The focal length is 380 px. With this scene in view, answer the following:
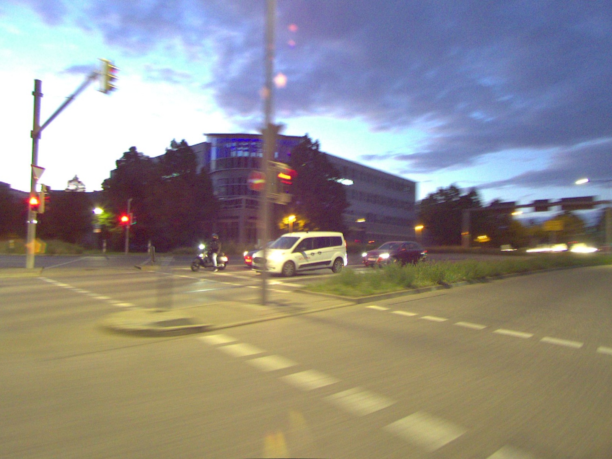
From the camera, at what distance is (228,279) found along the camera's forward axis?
13410 mm

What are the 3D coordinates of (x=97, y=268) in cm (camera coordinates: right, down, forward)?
(-943, 171, 1659)

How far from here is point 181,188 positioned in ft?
133

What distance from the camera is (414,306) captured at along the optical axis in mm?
8967

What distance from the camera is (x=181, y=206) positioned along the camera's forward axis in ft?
137

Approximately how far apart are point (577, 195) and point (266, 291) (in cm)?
5537

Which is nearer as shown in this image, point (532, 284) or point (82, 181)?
point (532, 284)

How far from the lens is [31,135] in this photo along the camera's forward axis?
1573 centimetres

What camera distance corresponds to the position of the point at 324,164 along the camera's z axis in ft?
142

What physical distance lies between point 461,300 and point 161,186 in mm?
35540

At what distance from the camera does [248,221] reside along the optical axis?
44566 mm

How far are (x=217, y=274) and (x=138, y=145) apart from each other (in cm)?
3370

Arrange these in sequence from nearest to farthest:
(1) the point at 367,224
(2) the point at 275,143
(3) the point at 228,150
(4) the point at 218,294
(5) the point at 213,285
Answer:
(2) the point at 275,143 → (4) the point at 218,294 → (5) the point at 213,285 → (3) the point at 228,150 → (1) the point at 367,224

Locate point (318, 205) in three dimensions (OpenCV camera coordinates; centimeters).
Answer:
(121, -242, 3963)

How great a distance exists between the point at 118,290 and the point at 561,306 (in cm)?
1152

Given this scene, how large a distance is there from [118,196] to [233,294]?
118 feet

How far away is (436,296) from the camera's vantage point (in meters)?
10.6

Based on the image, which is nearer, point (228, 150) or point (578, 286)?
point (578, 286)

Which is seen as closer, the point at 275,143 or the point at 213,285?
the point at 275,143

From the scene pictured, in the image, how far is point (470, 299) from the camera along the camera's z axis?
10096 mm

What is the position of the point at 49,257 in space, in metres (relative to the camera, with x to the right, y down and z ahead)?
(-17.13, 1.79, 24.29)

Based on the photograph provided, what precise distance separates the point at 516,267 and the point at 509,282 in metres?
3.95

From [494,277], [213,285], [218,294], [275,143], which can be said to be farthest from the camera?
[494,277]
